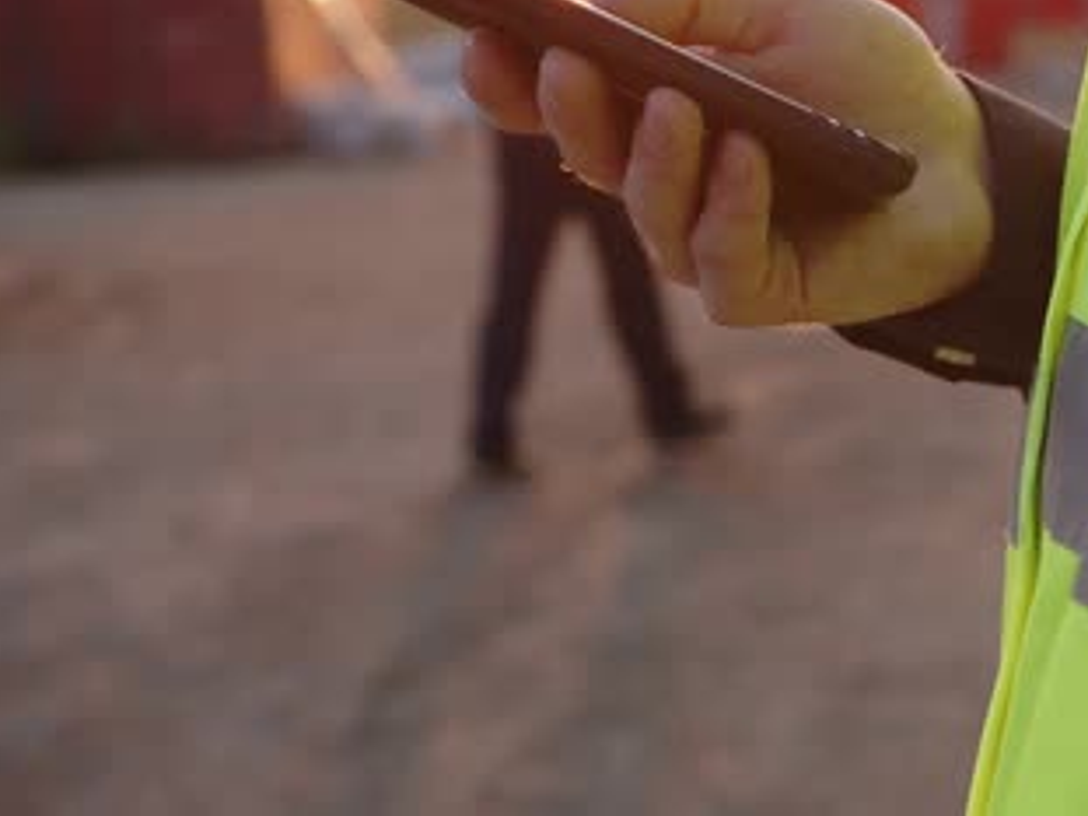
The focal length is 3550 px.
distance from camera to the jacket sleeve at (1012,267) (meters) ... 1.38
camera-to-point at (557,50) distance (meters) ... 1.22
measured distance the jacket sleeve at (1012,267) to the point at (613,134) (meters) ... 0.20
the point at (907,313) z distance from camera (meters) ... 1.39
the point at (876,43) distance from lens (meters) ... 1.39
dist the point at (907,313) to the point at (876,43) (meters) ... 0.11
